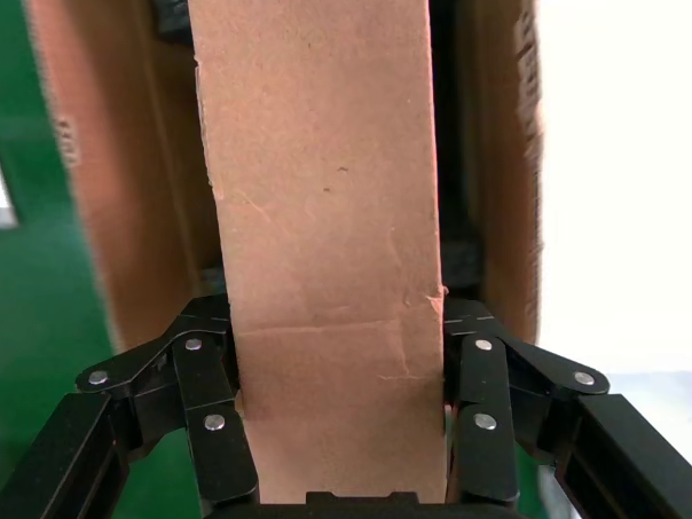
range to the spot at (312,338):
12.7 cm
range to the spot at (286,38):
11.2 cm
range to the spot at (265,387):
13.0 cm
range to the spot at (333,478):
13.6 cm
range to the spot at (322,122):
11.6 cm
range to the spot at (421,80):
11.4 cm
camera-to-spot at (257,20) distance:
11.1 cm
